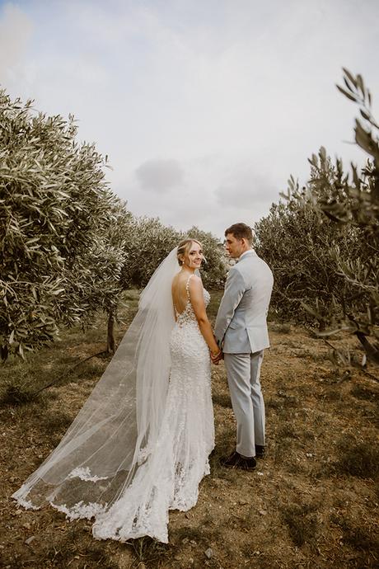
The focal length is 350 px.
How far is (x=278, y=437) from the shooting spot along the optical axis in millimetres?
6656

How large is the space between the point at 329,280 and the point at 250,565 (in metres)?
6.41

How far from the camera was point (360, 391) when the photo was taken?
877 cm

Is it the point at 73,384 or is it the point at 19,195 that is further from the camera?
the point at 73,384

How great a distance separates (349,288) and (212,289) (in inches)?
644

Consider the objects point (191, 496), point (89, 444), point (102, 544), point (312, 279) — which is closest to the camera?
point (102, 544)

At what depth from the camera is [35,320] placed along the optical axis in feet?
16.1

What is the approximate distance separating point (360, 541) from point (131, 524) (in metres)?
2.74

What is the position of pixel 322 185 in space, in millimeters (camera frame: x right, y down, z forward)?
(821, -613, 2133)

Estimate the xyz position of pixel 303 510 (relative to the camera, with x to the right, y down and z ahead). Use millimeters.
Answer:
(1543, 3059, 4672)

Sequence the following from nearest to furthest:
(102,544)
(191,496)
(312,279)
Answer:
(102,544), (191,496), (312,279)

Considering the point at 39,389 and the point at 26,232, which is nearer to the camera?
the point at 26,232

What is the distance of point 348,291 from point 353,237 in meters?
1.42

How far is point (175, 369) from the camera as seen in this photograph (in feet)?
18.8

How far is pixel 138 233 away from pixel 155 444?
1115cm

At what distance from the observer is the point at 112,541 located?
4.09m

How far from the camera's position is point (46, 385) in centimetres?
928

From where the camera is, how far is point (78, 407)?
26.4 ft

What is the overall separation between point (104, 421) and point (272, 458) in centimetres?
296

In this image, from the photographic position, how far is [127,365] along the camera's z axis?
606cm

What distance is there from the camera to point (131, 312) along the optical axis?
18.5m

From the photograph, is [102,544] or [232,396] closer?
[102,544]

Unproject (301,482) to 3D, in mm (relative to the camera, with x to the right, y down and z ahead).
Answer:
(1727, 3052, 5344)
